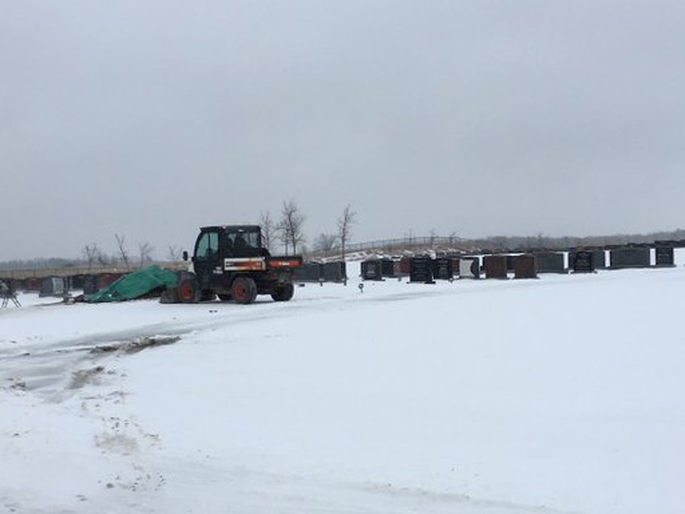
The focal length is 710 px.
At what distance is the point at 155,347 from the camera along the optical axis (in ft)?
44.1

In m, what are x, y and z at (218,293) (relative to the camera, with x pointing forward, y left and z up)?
(24.53, 4.29, -1.28)

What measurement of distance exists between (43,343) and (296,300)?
34.3ft

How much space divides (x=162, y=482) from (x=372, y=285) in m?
26.2

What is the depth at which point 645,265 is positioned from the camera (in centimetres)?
3641

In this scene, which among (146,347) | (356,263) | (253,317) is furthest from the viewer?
(356,263)

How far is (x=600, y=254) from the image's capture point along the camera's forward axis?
3827 cm

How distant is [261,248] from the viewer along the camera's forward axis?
24.2 meters

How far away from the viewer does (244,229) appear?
24229mm

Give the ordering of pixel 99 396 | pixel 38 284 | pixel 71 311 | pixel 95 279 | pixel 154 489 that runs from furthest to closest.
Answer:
pixel 38 284
pixel 95 279
pixel 71 311
pixel 99 396
pixel 154 489

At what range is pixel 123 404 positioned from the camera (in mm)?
8395

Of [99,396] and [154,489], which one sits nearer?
[154,489]

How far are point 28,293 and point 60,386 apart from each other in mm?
38012

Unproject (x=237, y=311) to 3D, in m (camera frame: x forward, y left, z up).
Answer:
(20.79, 3.09, -1.59)

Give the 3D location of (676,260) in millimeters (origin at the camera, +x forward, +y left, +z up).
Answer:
(41758, -19800, -200)

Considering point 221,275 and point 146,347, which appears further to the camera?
point 221,275

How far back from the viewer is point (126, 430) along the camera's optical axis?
23.8 feet

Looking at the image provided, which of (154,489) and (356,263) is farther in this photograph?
(356,263)

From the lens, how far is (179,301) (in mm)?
25451

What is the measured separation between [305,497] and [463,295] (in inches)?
649

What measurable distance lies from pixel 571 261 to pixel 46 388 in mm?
31493

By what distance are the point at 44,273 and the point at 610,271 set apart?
60053mm

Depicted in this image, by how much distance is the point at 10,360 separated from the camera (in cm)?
1263
